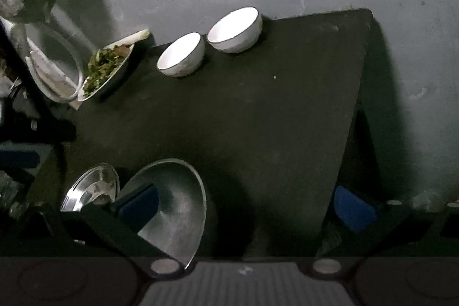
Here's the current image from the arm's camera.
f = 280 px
the steel bowl at (99,184) z-depth - 31.6 centimeters.
the small white bowl at (244,31) z-depth - 35.0 centimeters.
breadth of the small white bowl at (244,31) - 7.7 centimeters.
